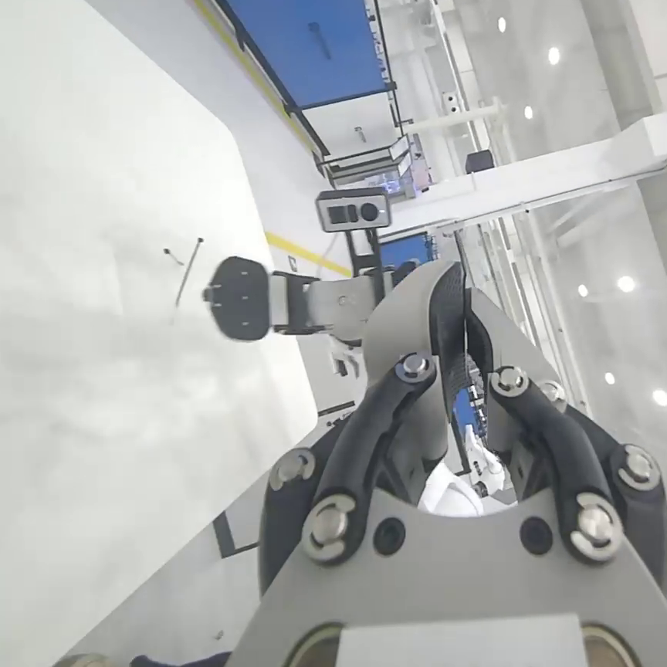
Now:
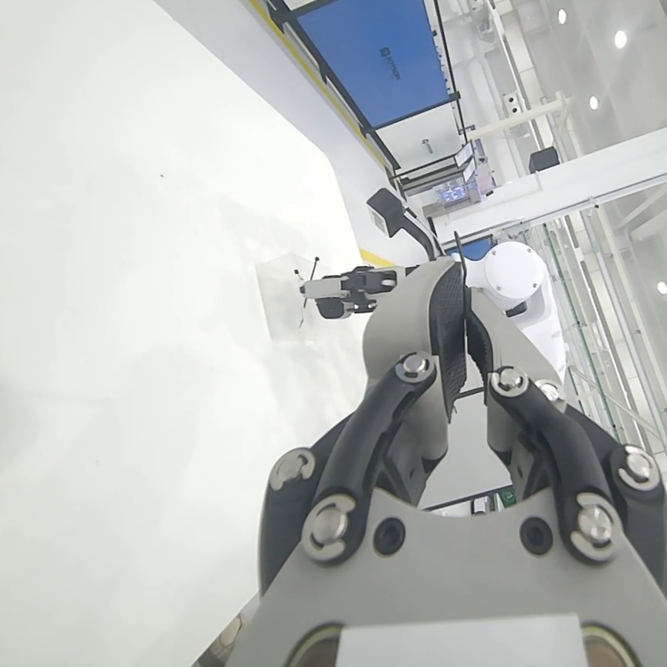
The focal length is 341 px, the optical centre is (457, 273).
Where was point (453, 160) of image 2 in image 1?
[388, 153]
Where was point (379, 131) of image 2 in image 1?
[306, 112]
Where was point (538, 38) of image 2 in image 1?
[478, 42]
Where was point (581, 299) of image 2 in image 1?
[511, 299]
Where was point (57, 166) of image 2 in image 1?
out of view
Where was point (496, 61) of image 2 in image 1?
[437, 57]
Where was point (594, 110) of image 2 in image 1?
[528, 119]
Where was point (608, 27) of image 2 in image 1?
[544, 42]
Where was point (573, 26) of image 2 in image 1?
[511, 36]
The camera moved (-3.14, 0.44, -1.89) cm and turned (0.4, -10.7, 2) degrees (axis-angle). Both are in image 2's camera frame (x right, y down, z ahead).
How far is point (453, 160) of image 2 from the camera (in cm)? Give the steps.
Same point in image 1: (388, 153)
Lens distortion: small
Without the rotation = (388, 153) rotated by (-0.4, 10.7, -2) degrees = (449, 159)
Shift in x = 449 - 453 = -4 px, too small to triangulate
Estimated depth ≈ 335.1 cm
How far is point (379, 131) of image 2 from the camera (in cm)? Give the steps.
Same point in image 1: (306, 112)
Lens distortion: small
Without the rotation = (306, 112) rotated by (-0.4, 10.7, -2) degrees = (372, 129)
Shift in x = 372 - 379 = -7 px, too small to triangulate
Estimated depth ≈ 264.9 cm
